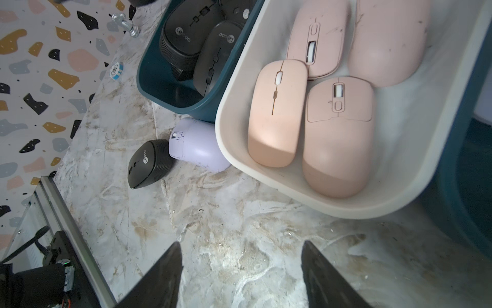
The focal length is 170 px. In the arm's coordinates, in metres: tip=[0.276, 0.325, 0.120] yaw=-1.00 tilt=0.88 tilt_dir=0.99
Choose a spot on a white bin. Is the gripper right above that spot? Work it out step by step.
White bin: at (345, 211)
Where the gripper would land: (284, 233)
Error right in the image ≈ 0.055 m
Error up in the image ≈ 0.021 m
Image right, in the arm's axes = (cos(yaw), sin(yaw)) = (cos(-1.00), sin(-1.00)) = (0.540, -0.841)
Image up, in the arm's axes = (-sin(yaw), cos(yaw)) = (0.841, 0.540)
Move = error right · image right + error up · image up = 0.055 · (0.540, -0.841) + 0.021 · (0.841, 0.540) = (0.047, -0.035) m
New position = tip + move = (0.276, 0.325) + (0.047, -0.035) = (0.323, 0.290) m
Distance to move = √(0.047² + (-0.035)²) = 0.059 m
Lined up (within 0.02 m)? 0.059 ≥ 0.02, so no
